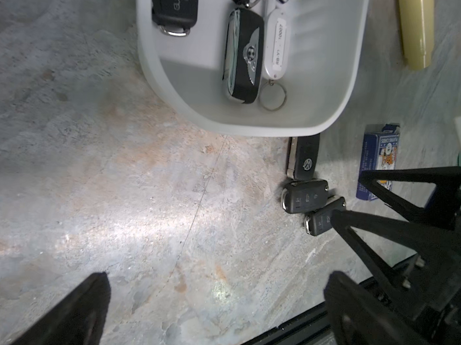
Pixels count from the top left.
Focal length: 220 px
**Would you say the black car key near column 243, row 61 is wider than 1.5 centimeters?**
Yes

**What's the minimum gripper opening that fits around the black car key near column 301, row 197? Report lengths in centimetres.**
3.3 centimeters

